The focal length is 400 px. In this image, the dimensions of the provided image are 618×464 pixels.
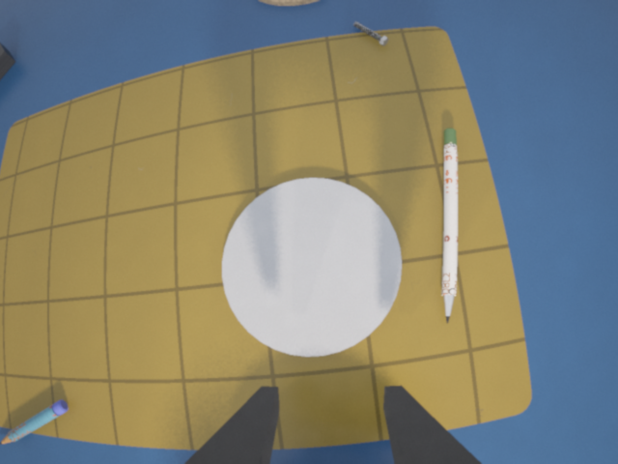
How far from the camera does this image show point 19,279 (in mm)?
243

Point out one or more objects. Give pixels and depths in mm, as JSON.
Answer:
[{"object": "bolt", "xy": [372, 34], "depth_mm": 246}, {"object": "pen", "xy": [450, 220], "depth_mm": 204}, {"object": "coaster", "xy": [311, 267], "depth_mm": 211}]

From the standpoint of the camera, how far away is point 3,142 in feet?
0.93

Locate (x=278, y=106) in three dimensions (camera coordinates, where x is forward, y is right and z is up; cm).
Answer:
(24.5, -2.0, 7.9)

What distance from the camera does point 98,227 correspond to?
242 mm

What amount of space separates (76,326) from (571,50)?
395 millimetres

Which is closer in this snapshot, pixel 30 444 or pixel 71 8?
pixel 30 444

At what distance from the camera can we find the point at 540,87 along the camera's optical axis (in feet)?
0.74

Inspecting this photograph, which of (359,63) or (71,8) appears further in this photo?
(71,8)

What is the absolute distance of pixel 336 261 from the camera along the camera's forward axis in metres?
0.21

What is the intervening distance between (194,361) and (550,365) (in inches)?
7.78

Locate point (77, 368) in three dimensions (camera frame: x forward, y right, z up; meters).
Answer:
(0.219, -0.150, -0.087)

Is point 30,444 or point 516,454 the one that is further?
point 30,444

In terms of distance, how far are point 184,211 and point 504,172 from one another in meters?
0.19

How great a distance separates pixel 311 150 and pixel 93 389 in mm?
202

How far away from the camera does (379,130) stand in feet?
0.76

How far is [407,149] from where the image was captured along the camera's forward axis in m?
0.23

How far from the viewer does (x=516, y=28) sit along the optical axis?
240 millimetres
